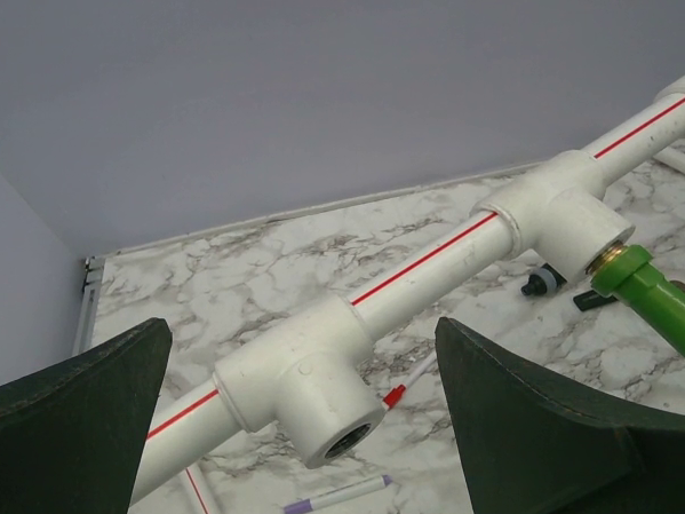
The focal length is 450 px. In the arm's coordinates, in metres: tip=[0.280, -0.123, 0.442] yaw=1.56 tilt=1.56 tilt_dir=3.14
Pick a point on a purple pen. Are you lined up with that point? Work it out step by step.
Purple pen: at (336, 495)
Spot straight below the gripper: (314, 370)
Offset right in the image ≈ -0.024 m, ignoring height (the point only appears right of the landing spot because of the viewpoint)
Offset up in the image ≈ 0.045 m, ignoring height (the point only appears below the landing spot because of the viewpoint)
Image right, in the arm's axes = (cos(yaw), sin(yaw)) = (cos(1.56), sin(1.56)) = (0.011, 1.000)
Image up, in the arm's axes = (-sin(yaw), cos(yaw)) = (-1.000, 0.011)
Move = offset right × image right + offset up × image up = -0.024 × (0.011, 1.000) + 0.045 × (-1.000, 0.011) = (-0.045, -0.024) m
Goal = tip + move = (0.280, -0.123) + (-0.045, -0.024) = (0.235, -0.147) m
Length of the move = √((-0.045)² + (-0.024)²) = 0.051 m
Lined up (within 0.02 m)? 0.051 ≥ 0.02, so no
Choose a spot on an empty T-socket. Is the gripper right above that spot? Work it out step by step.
Empty T-socket: at (319, 390)
Spot straight below the gripper: (314, 370)
Offset right in the image ≈ 0.002 m
Offset up in the image ≈ -0.008 m
Image right, in the arm's axes = (cos(yaw), sin(yaw)) = (cos(1.56), sin(1.56)) = (0.011, 1.000)
Image up, in the arm's axes = (-sin(yaw), cos(yaw)) = (-1.000, 0.011)
Move = offset right × image right + offset up × image up = 0.002 × (0.011, 1.000) + (-0.008) × (-1.000, 0.011) = (0.008, 0.002) m
Goal = tip + move = (0.280, -0.123) + (0.008, 0.002) = (0.288, -0.121) m
Length of the move = √(0.008² + 0.002²) = 0.008 m
Lined up (within 0.02 m)? 0.008 < 0.02, so yes
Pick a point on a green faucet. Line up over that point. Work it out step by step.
Green faucet: at (651, 300)
Spot straight below the gripper: (314, 370)
Offset right in the image ≈ 0.146 m
Offset up in the image ≈ 0.034 m
Image right, in the arm's axes = (cos(yaw), sin(yaw)) = (cos(1.56), sin(1.56)) = (0.011, 1.000)
Image up, in the arm's axes = (-sin(yaw), cos(yaw)) = (-1.000, 0.011)
Move = offset right × image right + offset up × image up = 0.146 × (0.011, 1.000) + 0.034 × (-1.000, 0.011) = (-0.032, 0.146) m
Goal = tip + move = (0.280, -0.123) + (-0.032, 0.146) = (0.248, 0.023) m
Length of the move = √((-0.032)² + 0.146²) = 0.149 m
Lined up to begin with (within 0.02 m)? 0.149 ≥ 0.02, so no
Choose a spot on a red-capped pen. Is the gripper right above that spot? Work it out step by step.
Red-capped pen: at (393, 395)
Spot straight below the gripper: (314, 370)
Offset right in the image ≈ 0.049 m
Offset up in the image ≈ 0.156 m, ignoring height (the point only appears below the landing spot because of the viewpoint)
Image right, in the arm's axes = (cos(yaw), sin(yaw)) = (cos(1.56), sin(1.56)) = (0.011, 1.000)
Image up, in the arm's axes = (-sin(yaw), cos(yaw)) = (-1.000, 0.011)
Move = offset right × image right + offset up × image up = 0.049 × (0.011, 1.000) + 0.156 × (-1.000, 0.011) = (-0.155, 0.051) m
Goal = tip + move = (0.280, -0.123) + (-0.155, 0.051) = (0.125, -0.072) m
Length of the move = √((-0.155)² + 0.051²) = 0.163 m
Lined up (within 0.02 m)? 0.163 ≥ 0.02, so no
